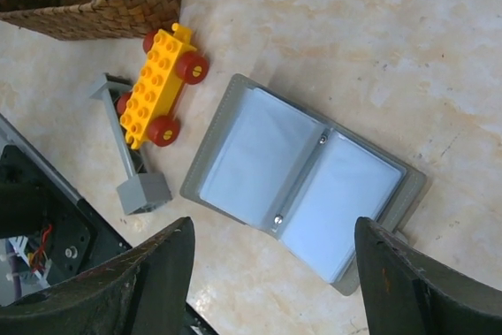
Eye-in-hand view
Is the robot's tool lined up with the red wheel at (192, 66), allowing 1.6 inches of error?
Nope.
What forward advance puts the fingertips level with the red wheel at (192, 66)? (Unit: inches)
Approx. 7.9 inches.
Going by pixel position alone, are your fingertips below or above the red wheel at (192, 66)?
Below.
